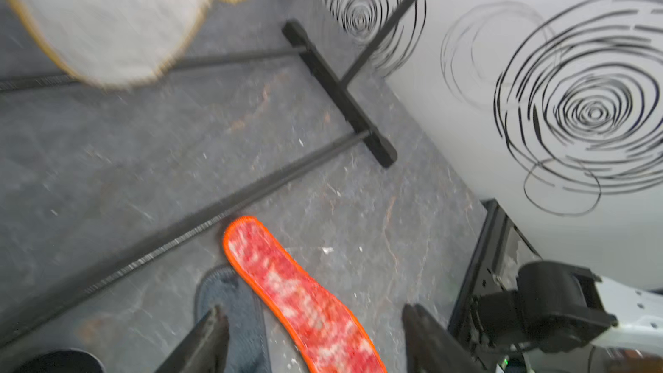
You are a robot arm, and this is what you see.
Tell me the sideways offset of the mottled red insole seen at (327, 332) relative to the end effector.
That's 0.013m to the right.

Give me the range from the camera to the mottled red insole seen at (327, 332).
Around 0.299m.

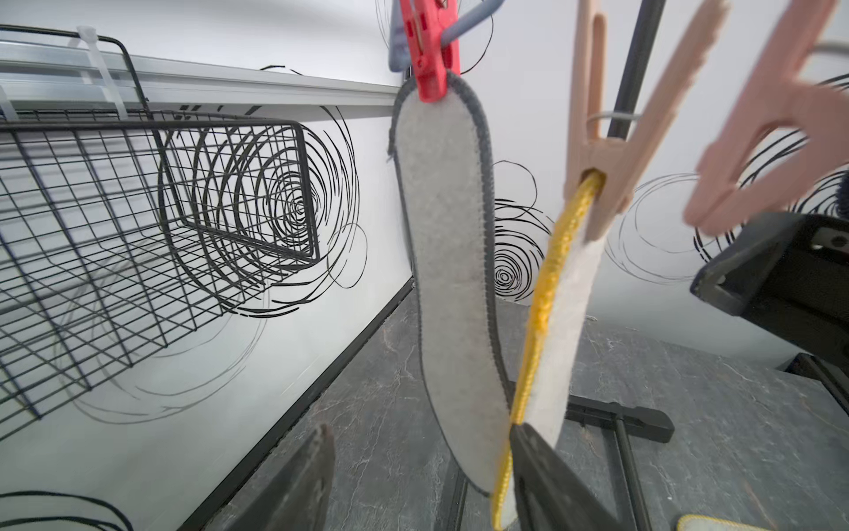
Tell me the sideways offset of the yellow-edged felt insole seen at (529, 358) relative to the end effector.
That's 0.039m to the right.

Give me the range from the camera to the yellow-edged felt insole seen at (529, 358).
Around 0.108m.

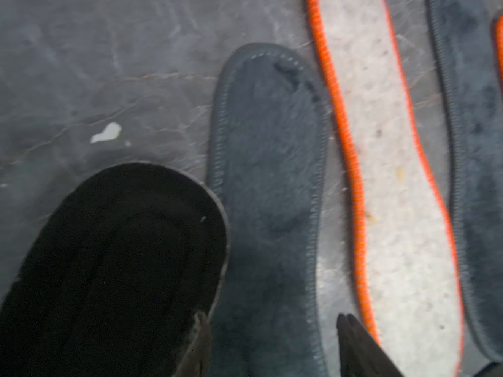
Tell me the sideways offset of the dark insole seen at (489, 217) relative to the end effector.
That's 0.155m to the right.

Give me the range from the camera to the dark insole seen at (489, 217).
Around 0.181m.

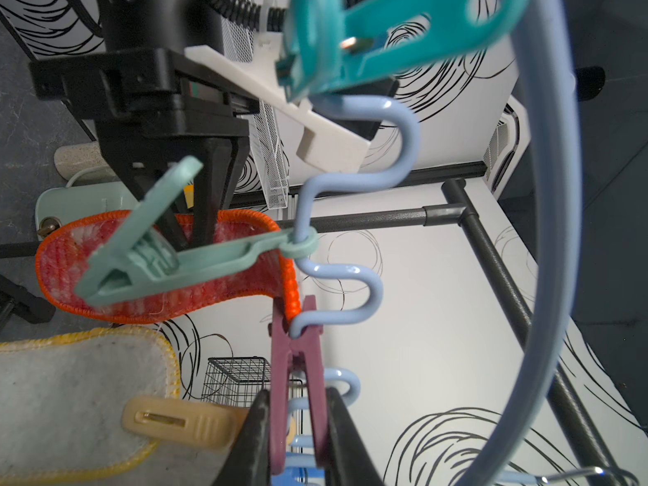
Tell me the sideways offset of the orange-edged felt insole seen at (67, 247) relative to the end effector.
That's 0.161m to the left.

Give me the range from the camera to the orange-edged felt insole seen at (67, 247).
Around 0.191m.

